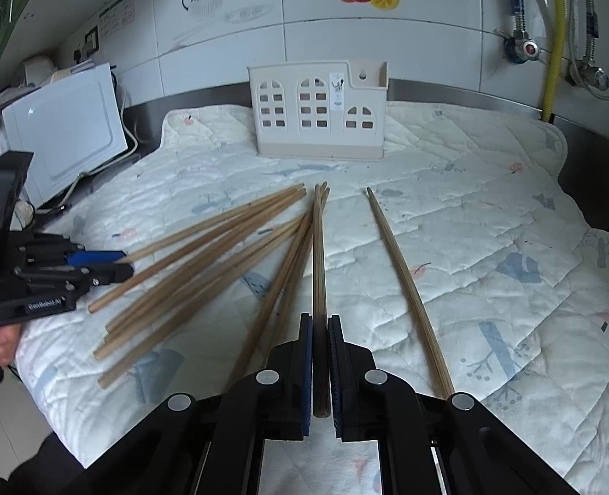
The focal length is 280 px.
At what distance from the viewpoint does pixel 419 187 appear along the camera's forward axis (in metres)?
0.31

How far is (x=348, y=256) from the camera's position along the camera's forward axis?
218 mm

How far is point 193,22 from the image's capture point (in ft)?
1.37

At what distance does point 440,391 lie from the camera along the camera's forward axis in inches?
4.86

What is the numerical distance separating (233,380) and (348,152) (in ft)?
1.08

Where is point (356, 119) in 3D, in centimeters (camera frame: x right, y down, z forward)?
(6.8, -17.2, 34.8)

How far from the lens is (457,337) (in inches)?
5.82

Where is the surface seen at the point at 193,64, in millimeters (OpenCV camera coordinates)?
(-242, -391, 482)

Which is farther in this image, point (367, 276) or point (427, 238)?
point (427, 238)

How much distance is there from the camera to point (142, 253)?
0.790 feet

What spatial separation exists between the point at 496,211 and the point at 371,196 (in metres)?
0.14

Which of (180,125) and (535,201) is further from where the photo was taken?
(180,125)

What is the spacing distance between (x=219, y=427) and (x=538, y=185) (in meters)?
0.46

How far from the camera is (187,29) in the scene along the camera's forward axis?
0.43 meters

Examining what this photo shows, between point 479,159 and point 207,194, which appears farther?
point 479,159

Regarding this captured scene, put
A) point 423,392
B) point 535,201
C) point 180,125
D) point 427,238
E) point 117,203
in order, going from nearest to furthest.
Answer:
point 423,392 < point 427,238 < point 535,201 < point 117,203 < point 180,125

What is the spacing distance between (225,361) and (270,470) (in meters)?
0.07

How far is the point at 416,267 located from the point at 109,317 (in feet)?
0.79

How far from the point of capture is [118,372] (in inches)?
5.52

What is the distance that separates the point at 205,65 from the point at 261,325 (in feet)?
1.82

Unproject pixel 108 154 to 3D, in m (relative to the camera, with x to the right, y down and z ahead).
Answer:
(-0.477, -0.226, 0.540)

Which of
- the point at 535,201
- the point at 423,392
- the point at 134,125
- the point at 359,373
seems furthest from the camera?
the point at 134,125

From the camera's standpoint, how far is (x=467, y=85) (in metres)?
0.34
